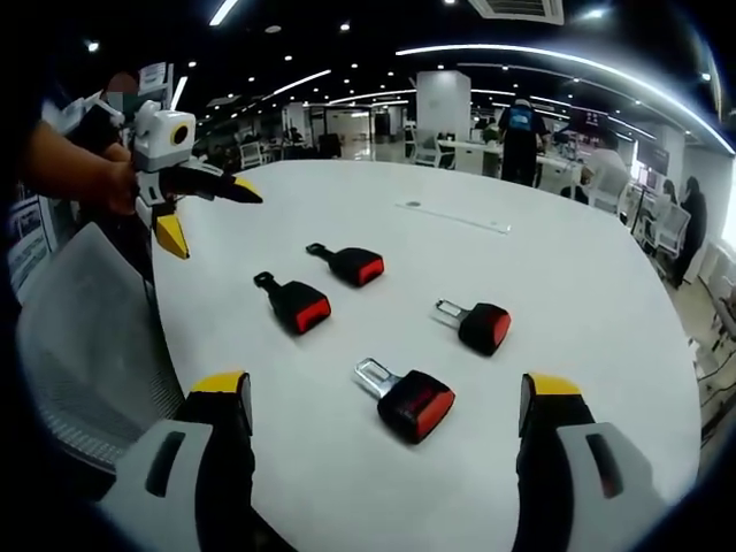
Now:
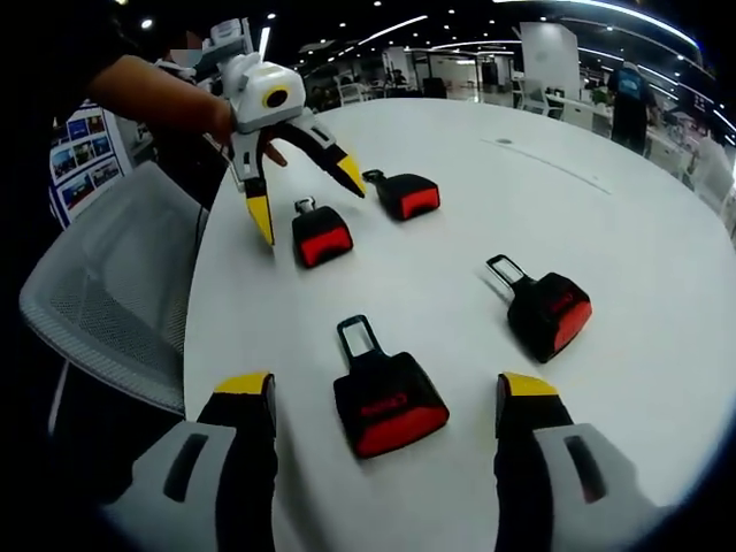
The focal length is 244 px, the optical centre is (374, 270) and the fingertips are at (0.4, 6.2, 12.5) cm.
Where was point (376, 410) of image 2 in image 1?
[417, 404]
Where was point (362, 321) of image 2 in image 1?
[371, 361]
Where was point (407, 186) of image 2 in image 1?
[358, 259]
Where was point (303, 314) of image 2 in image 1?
[314, 372]
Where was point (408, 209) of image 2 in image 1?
[363, 277]
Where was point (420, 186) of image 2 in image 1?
[369, 259]
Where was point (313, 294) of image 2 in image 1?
[313, 355]
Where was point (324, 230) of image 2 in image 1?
[311, 303]
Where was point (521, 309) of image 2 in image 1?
[466, 329]
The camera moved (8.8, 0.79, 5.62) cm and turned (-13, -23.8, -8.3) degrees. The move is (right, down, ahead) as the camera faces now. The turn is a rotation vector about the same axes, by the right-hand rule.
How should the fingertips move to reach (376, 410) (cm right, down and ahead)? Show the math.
In image 1: (417, 404)
Lens distortion: significant, but it mostly cancels in the depth
Without the rotation = (417, 404) rotated by (13, 23.8, 8.3) degrees = (507, 365)
Disparity in x = 507 - 376 = 131 px
Pixels from centre = 507 - 374 = 133 px
Depth = (focal length · move right - pixels from centre · move ahead) / disparity = (244 · 8.8 - 133 · 5.62) / 131 = (2147.2 - 747.46) / 131 = 1399.74 / 131 = 10.7 cm
Right of the camera ≈ 0.1 cm
Down from the camera ≈ 7.0 cm
From the fingertips = (right, down, depth) - fingertips = (0.1, 7.0, 10.7) - (0.4, 6.2, 12.5) = (-0.3, 0.8, -1.8) cm
Between the fingers? yes
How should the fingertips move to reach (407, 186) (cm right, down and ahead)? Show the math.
In image 1: (358, 259)
Lens distortion: small
Without the rotation = (358, 259) rotated by (13, 23.8, 8.3) degrees = (471, 204)
Disparity in x = 471 - 407 = 64 px
Pixels from centre = 471 - 374 = 97 px
Depth = (focal length · move right - pixels from centre · move ahead) / disparity = (244 · 8.8 - 97 · 5.62) / 64 = (2147.2 - 545.14) / 64 = 1602.06 / 64 = 25.0 cm
Right of the camera ≈ 3.5 cm
Down from the camera ≈ -9.0 cm
From the fingertips = (right, down, depth) - fingertips = (3.5, -9.0, 25.0) - (0.4, 6.2, 12.5) = (3.1, -15.2, 12.5) cm
Between the fingers? no
